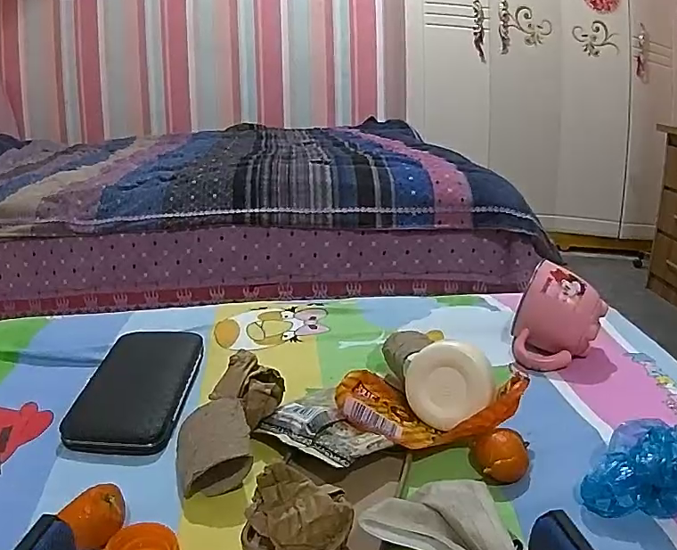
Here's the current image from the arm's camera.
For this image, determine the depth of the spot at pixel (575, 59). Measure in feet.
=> 8.0 ft
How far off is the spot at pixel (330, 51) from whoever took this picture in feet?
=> 9.7 ft
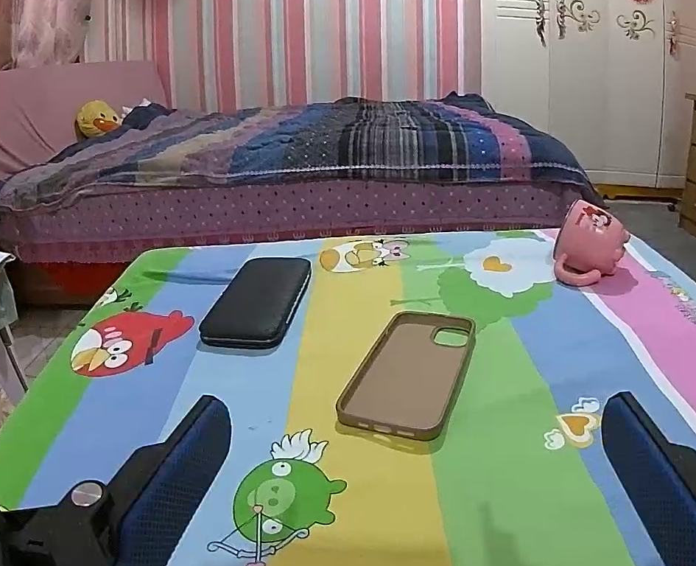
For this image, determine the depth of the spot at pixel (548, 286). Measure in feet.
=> 1.5 ft
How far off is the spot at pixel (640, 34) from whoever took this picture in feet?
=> 6.6 ft
